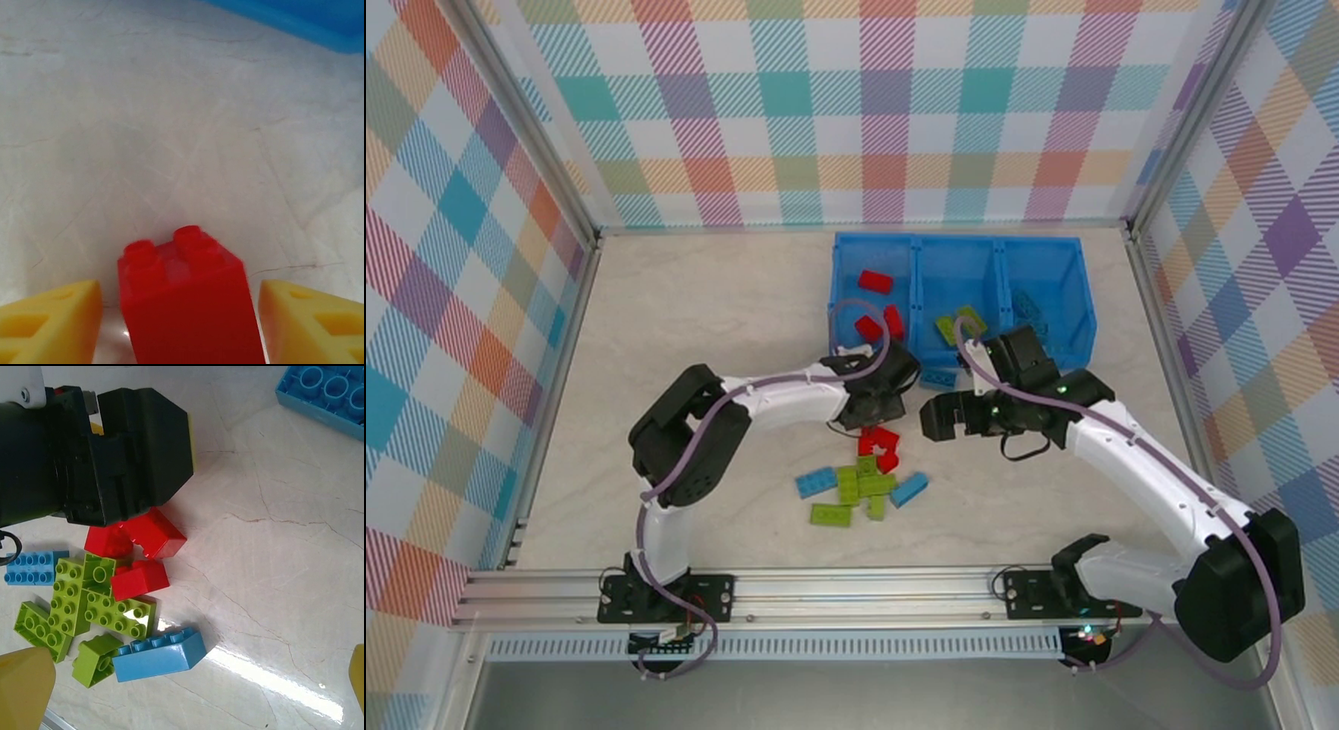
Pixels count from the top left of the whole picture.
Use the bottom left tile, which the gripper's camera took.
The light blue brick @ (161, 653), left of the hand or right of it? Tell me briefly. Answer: Left, as far as I can tell.
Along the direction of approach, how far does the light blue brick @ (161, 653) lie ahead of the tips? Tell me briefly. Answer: 8.7 centimeters in the pointing direction.
